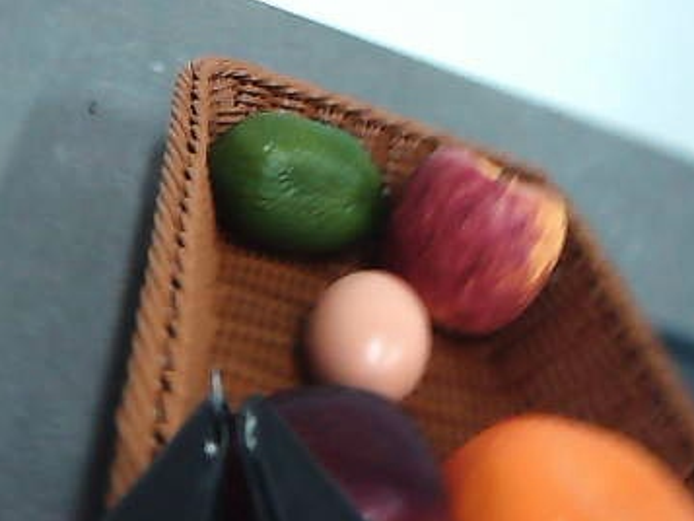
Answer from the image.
Quick check: width of the apple at (477, 232)?
A: 6.8 cm
B: 10.7 cm
A
